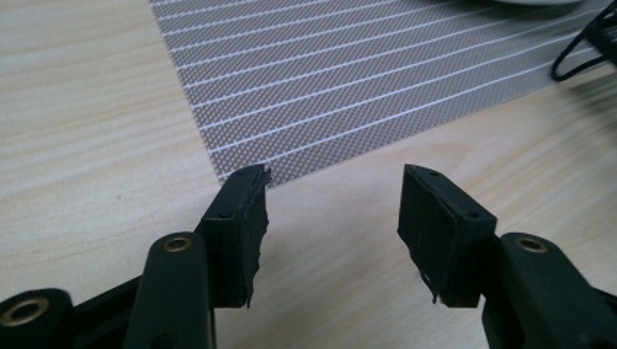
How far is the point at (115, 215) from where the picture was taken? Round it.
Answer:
~12 centimetres.
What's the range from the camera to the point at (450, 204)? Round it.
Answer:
~8 centimetres.
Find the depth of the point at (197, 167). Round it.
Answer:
~13 centimetres.
